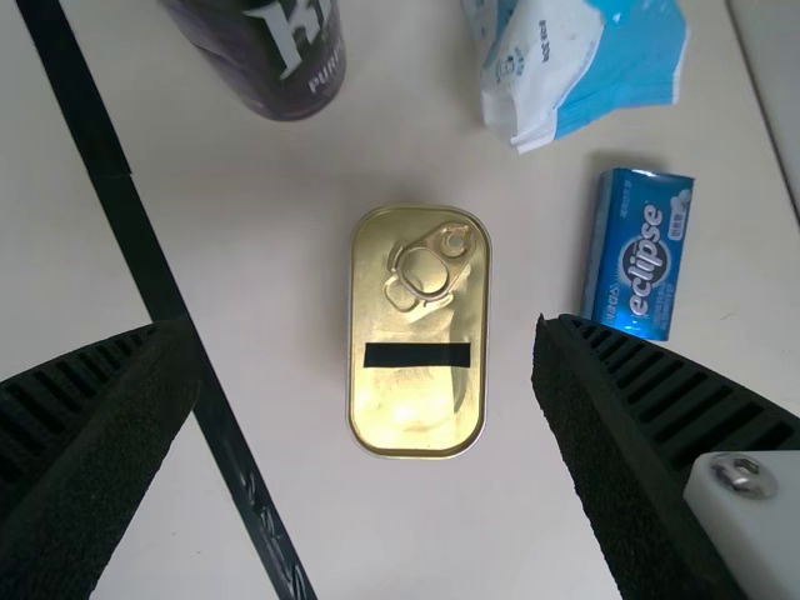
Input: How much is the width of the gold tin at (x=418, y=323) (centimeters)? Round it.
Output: About 5cm.
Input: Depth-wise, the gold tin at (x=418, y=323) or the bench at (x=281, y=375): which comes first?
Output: The gold tin is closer.
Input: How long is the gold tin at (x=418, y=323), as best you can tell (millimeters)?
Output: 95mm or so.
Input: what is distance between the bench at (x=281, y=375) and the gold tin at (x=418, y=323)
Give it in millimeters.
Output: Close to 93mm.
